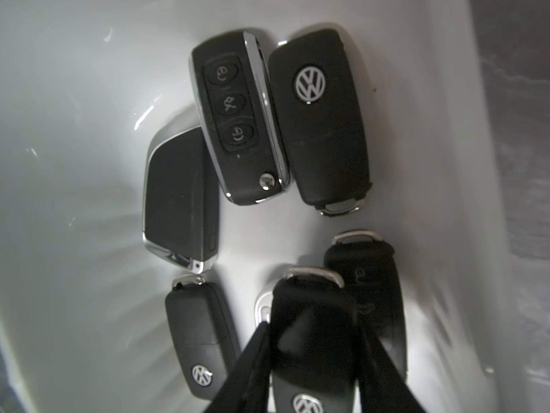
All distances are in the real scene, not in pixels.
Input: What's the as-the-crow-flies distance from pixel (518,88) to pixel (430,310)? Tell me briefly.
Output: Approximately 0.096 m.
Input: what depth is pixel (430,310) at
Tell me briefly.
Output: Somewhere near 0.104 m.
Input: Depth check: which is nearer the camera, pixel (302,389) or pixel (79,237)? Tell me briefly.
Output: That's pixel (302,389).
Input: What's the depth to pixel (518,88)? Tell me briefly.
Output: It's roughly 0.079 m from the lens.
Input: Give me the depth of pixel (119,99). Tell me briefly.
Output: It's about 0.120 m away.
Input: If I'm looking through this camera, how far away is pixel (480,125)? Tell me briefly.
Output: The depth is 0.085 m.
